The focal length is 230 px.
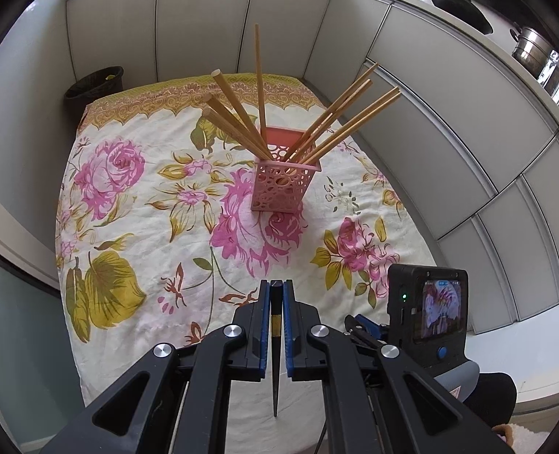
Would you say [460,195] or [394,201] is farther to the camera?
[460,195]

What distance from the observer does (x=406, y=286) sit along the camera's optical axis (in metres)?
0.136

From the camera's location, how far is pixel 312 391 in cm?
21.5

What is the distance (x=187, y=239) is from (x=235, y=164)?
15.2 cm

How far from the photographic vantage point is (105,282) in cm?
21.8

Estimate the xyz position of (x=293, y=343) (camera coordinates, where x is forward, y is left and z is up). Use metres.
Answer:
(0.075, -0.005, -0.043)

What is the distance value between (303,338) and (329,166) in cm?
37.5

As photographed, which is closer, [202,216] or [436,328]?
[436,328]

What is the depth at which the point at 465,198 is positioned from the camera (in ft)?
1.802

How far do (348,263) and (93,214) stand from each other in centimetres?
39.7

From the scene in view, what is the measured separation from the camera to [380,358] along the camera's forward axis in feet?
0.202

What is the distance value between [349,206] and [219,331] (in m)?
0.331

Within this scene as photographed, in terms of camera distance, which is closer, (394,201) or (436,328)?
(436,328)

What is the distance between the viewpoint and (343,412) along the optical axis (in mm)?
41

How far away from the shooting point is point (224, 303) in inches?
9.89

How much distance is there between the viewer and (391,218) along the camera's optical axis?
375 millimetres

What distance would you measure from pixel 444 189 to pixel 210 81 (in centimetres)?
79.7

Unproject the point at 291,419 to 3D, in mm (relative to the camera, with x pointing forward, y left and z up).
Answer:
(192, -15, -224)

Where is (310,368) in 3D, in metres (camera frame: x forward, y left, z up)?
(0.065, -0.011, -0.048)

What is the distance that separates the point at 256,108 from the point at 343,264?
1.236 ft

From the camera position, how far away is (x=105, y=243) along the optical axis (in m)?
0.243

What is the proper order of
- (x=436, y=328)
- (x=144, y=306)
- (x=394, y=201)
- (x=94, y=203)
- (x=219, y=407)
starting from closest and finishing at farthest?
(x=219, y=407) → (x=436, y=328) → (x=144, y=306) → (x=94, y=203) → (x=394, y=201)

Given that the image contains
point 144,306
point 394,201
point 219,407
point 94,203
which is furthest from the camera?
point 394,201
